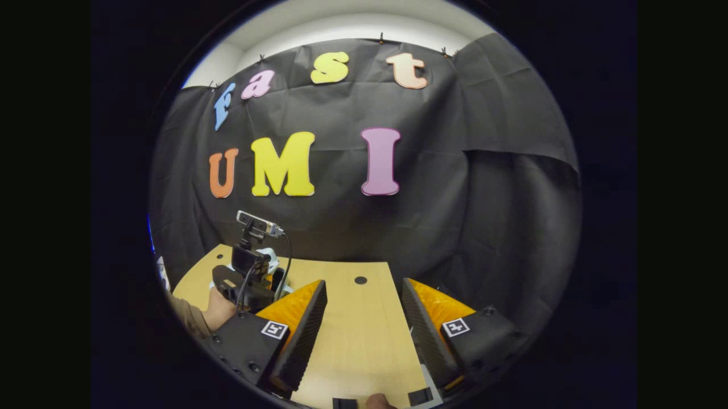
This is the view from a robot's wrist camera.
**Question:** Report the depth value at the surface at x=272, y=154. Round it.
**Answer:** Approx. 73 cm.

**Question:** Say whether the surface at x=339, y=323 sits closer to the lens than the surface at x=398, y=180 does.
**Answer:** Yes.

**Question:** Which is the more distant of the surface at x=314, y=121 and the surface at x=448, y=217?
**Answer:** The surface at x=448, y=217.

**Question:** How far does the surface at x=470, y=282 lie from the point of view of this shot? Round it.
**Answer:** Approx. 83 cm.

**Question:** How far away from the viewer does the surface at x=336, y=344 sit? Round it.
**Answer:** Approx. 46 cm.

